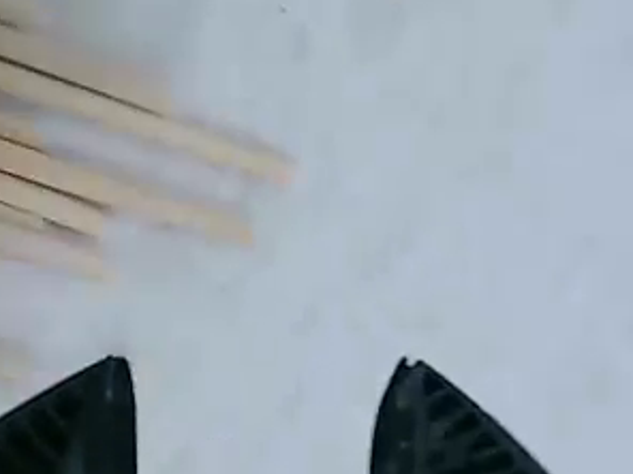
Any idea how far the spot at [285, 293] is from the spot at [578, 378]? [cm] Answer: The distance is about 8.1 centimeters.
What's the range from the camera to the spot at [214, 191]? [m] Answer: Depth: 0.200 meters.
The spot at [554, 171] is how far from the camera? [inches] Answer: Around 9.2 inches.
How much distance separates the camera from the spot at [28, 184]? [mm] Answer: The depth is 181 millimeters.
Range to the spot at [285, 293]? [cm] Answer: Roughly 21.0 centimeters.
